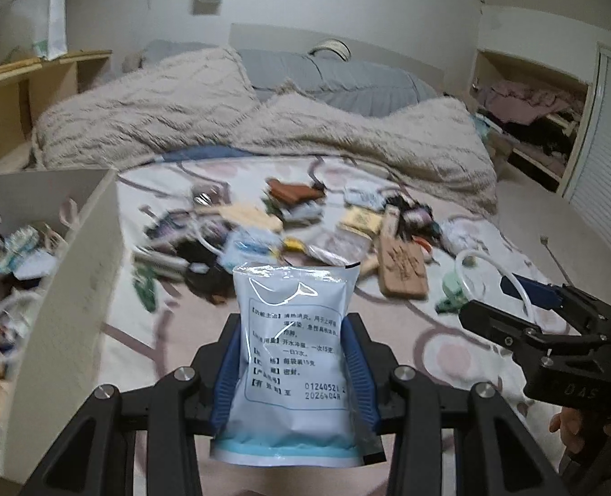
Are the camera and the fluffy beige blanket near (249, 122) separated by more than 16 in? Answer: Yep
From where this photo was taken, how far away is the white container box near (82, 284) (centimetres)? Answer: 16.7 cm, roughly.
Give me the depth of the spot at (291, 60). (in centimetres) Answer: Approximately 82.9 cm.
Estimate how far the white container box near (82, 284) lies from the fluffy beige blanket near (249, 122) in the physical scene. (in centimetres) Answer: The distance is about 59.7 cm.
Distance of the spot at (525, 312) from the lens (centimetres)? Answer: Roughly 31.1 cm.
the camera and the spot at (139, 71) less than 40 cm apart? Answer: Nope
